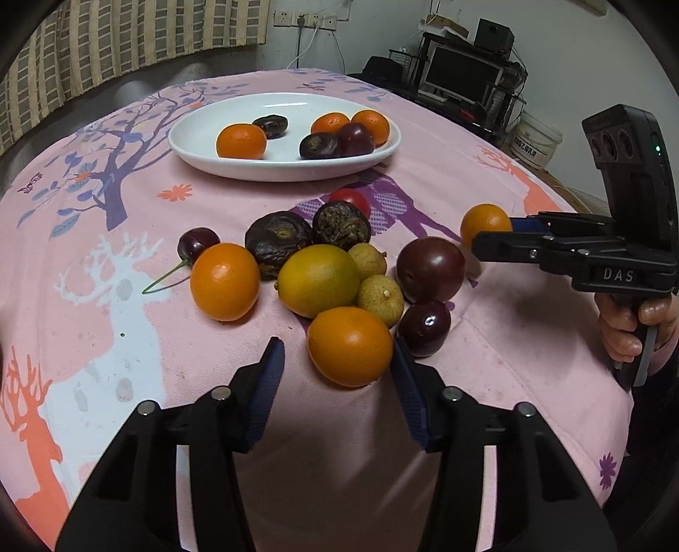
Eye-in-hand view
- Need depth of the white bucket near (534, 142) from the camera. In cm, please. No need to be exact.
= 87
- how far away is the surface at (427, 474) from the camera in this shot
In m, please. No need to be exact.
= 0.09
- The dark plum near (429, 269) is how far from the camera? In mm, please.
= 131
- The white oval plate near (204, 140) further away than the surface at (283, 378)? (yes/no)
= Yes
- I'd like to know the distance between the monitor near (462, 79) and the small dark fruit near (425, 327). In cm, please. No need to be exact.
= 157
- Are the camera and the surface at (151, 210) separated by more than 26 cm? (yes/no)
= No
